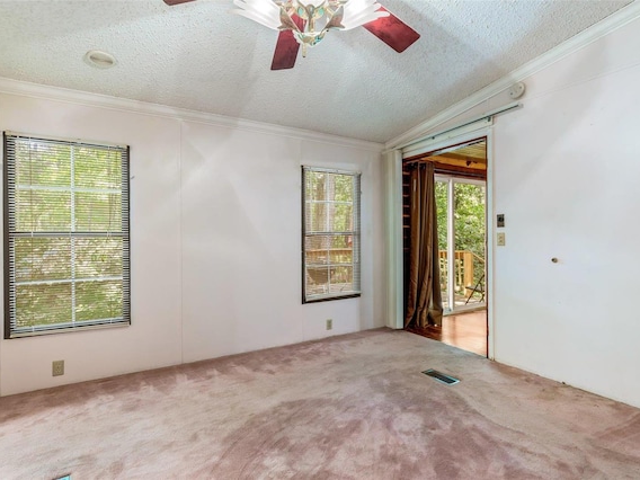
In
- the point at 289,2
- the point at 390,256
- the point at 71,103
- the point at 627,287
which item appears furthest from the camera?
the point at 390,256

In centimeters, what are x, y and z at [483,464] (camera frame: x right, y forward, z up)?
(86, 172, -118)

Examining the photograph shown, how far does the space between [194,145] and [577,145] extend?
11.0 feet

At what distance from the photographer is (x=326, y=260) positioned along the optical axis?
4.04 meters

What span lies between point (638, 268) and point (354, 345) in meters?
2.52

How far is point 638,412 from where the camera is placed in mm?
2197

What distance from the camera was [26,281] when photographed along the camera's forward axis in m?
2.61

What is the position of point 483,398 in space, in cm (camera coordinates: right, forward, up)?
(123, 245, -118)

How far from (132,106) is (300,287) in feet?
8.02

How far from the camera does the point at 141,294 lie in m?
3.00

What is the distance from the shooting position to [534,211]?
113 inches

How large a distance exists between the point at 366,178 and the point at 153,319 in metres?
2.96

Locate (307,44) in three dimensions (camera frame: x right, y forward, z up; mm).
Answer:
(-66, 1676, 999)

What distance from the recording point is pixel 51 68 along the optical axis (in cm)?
241

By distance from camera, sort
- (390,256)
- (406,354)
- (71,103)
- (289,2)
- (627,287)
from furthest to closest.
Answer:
1. (390,256)
2. (406,354)
3. (71,103)
4. (627,287)
5. (289,2)

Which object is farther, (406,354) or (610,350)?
(406,354)

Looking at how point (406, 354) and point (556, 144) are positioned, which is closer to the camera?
point (556, 144)

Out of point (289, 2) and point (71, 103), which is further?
point (71, 103)

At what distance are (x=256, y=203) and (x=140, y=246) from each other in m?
1.19

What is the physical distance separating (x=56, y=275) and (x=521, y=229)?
13.2ft

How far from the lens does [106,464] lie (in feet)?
5.79

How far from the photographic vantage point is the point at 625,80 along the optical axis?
2316 mm

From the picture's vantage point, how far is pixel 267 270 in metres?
3.63
